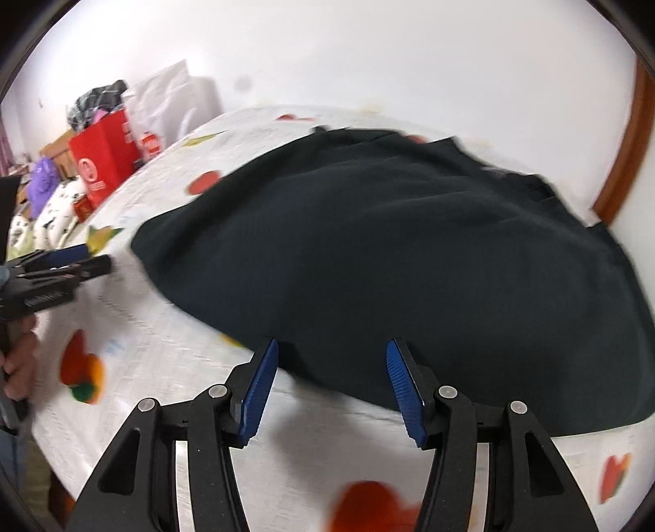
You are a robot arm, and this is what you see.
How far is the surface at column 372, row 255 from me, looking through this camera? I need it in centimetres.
Its depth is about 14.6 cm.
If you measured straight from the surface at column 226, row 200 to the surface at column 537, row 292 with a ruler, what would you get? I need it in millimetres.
Roughly 239 mm.
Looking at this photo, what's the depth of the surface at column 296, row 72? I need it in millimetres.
Close to 388 mm.
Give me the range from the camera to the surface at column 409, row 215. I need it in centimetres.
Around 15.9 cm.
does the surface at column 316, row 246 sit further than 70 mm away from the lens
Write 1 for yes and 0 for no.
1
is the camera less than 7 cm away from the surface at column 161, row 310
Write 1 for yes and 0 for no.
0
